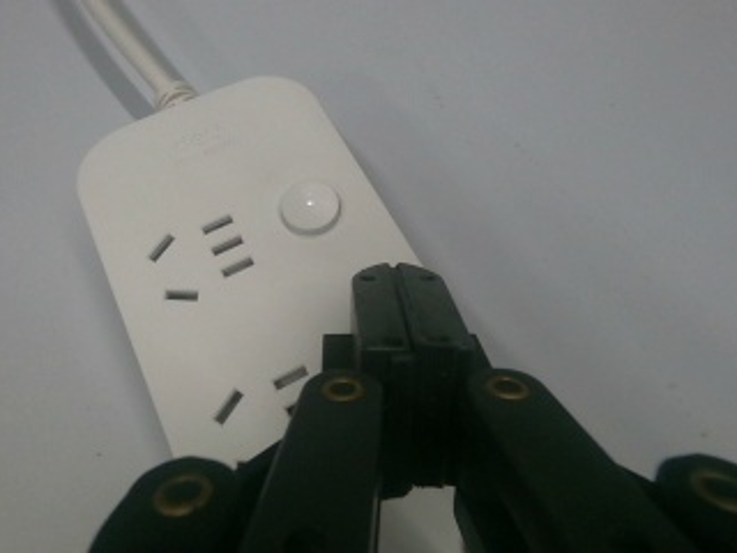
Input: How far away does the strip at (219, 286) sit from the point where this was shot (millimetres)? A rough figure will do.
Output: 114 millimetres
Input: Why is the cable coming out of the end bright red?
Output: It isn't red; the cable is white.
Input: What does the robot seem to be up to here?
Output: It seems to be getting ready to press the button on the power strip with its closed gripper.
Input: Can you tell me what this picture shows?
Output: A closed black gripper is held over a white power strip with slotted sockets and a round button, lying on a pale grey surface.
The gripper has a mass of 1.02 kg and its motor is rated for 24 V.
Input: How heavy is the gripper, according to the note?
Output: The gripper has a mass of 1.02 kg.
